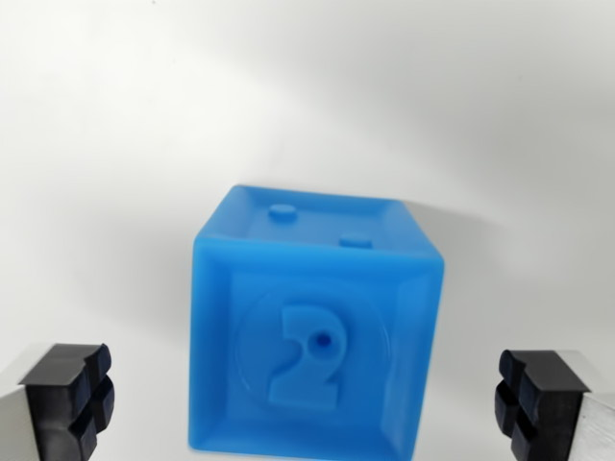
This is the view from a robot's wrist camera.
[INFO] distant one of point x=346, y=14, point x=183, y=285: Point x=183, y=285
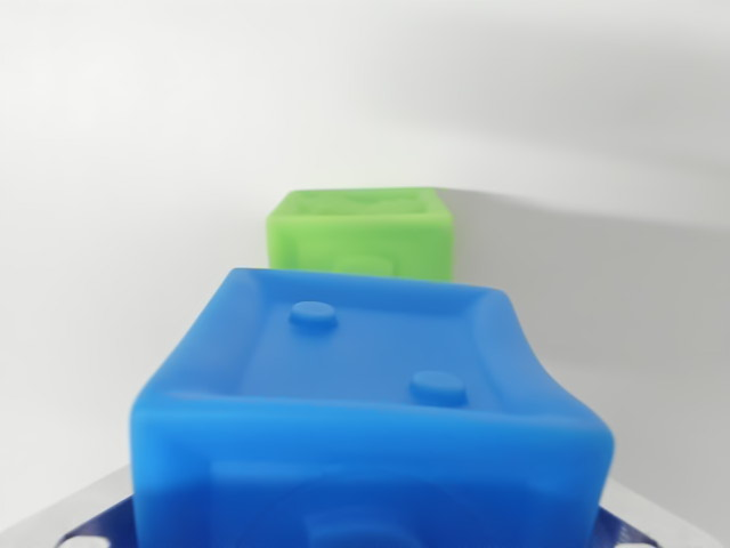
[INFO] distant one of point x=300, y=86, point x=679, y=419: Point x=679, y=419
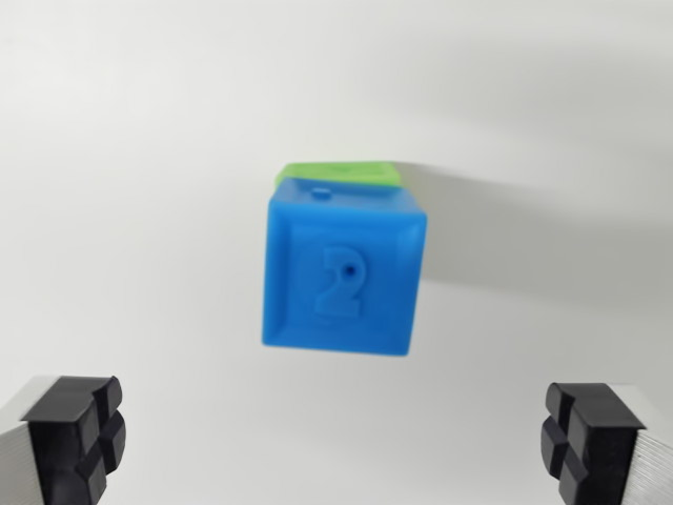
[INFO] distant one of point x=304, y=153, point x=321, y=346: Point x=304, y=153
